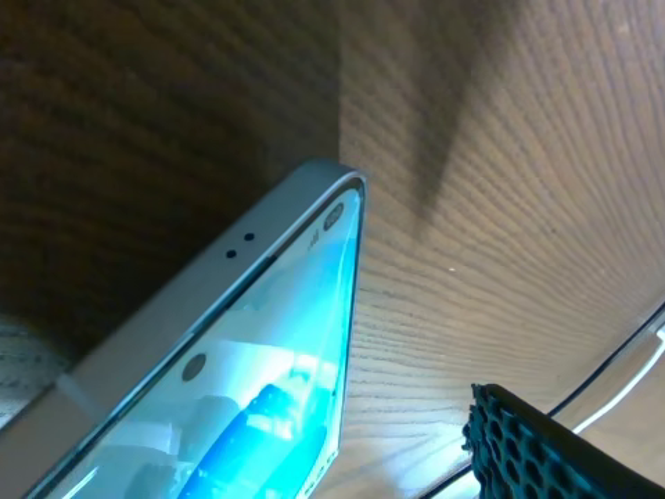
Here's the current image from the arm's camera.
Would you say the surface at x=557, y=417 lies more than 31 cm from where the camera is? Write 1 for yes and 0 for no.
1

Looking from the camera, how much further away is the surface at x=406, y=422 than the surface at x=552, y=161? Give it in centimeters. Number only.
7.9

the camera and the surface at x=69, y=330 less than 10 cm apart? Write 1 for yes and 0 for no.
1

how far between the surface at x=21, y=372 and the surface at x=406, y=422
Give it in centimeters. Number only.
17.9

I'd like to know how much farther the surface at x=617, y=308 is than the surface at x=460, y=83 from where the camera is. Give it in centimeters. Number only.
23.3

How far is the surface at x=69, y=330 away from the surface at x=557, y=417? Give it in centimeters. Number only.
54.7

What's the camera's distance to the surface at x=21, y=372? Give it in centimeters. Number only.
7.3

